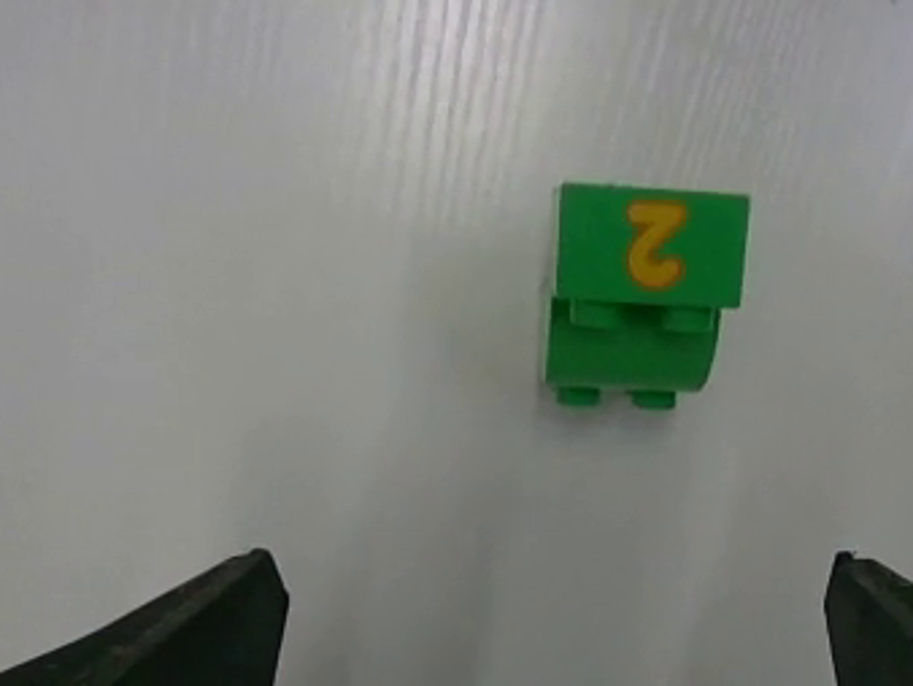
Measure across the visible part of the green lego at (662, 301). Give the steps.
Physical size ≈ 2.9 cm
Edge pixels: (556, 292), (728, 307)
Apparent size = √((728 - 556)² + (307 - 292)²) = 173 px
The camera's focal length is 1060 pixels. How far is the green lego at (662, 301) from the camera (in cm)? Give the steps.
Depth = focal length · physical size / apparent size = 1060 · 2.9 / 173 = 17.8 cm
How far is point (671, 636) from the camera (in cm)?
25.6
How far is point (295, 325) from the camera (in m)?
0.233
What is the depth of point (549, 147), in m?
0.229
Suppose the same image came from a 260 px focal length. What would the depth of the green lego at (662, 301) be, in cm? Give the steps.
Depth = focal length · physical size / apparent size = 260 · 2.9 / 173 = 4.4 cm
